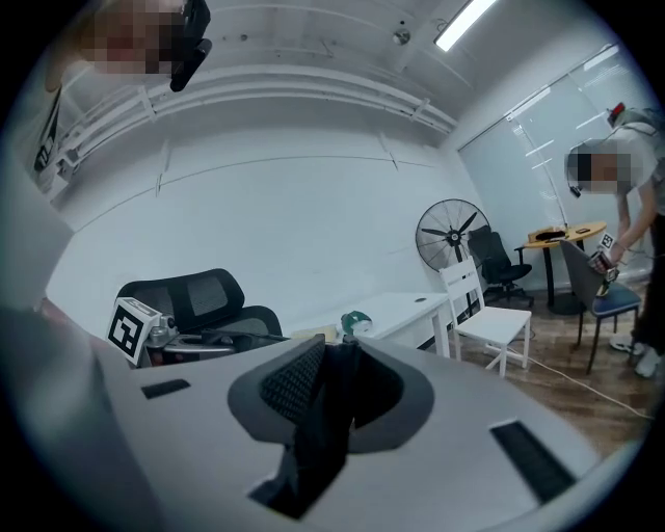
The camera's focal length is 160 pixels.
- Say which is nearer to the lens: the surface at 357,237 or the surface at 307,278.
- the surface at 307,278
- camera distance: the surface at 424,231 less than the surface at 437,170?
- yes
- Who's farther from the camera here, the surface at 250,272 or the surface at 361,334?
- the surface at 250,272
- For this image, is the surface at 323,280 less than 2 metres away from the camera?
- yes
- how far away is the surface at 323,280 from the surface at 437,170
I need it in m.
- 2.50 metres
